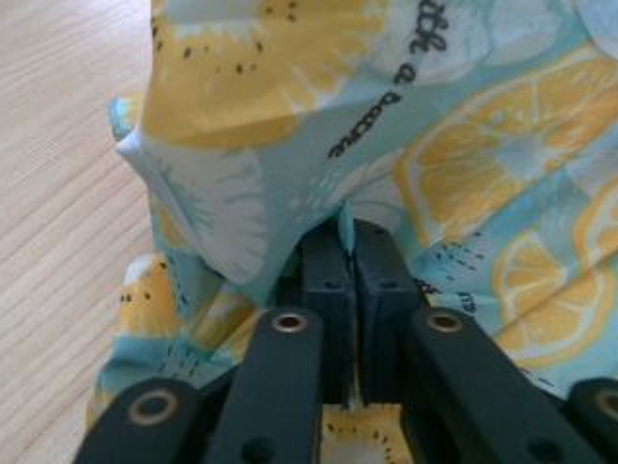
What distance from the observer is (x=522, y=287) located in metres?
0.112

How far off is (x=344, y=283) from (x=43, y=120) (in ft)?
0.578

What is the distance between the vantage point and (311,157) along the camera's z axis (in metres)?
0.097

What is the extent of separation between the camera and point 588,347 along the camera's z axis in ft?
0.332

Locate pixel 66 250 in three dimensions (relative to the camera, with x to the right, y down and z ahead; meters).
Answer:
(-0.088, 0.007, 0.150)

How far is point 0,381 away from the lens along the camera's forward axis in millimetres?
128

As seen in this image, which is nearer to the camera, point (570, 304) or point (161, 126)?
point (161, 126)

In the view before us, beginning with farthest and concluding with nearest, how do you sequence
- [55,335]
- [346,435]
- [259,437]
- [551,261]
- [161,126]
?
[55,335]
[551,261]
[346,435]
[161,126]
[259,437]

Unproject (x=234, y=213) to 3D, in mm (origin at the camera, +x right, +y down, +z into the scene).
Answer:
(-15, -4, 84)

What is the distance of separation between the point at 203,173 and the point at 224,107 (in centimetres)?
1.3

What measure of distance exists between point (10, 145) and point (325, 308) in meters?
0.177

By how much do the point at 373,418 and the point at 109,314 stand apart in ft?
0.306

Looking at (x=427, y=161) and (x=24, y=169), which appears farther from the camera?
(x=24, y=169)

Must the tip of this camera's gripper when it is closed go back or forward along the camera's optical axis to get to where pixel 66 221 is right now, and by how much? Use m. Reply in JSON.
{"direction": "forward", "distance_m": 0.043}

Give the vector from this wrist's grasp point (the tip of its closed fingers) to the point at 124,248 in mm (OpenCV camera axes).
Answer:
(-73, -2, 35)

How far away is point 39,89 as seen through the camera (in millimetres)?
197

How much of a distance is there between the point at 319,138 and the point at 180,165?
3.4 centimetres

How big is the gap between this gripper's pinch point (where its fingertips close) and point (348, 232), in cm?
1.9

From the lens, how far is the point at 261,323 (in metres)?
0.070

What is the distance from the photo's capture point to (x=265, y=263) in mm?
95

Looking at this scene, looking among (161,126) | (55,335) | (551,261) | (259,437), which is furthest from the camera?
(55,335)

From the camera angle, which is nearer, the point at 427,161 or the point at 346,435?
the point at 346,435

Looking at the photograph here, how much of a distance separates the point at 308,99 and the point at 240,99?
14 mm

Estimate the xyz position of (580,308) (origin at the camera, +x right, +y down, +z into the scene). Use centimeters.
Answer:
(7.0, 2.0, 10.8)

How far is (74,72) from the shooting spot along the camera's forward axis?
0.201 m

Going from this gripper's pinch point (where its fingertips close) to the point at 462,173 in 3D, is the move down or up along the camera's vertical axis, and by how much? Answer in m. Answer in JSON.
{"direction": "up", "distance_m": 0.025}

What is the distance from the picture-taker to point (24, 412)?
4.84 inches
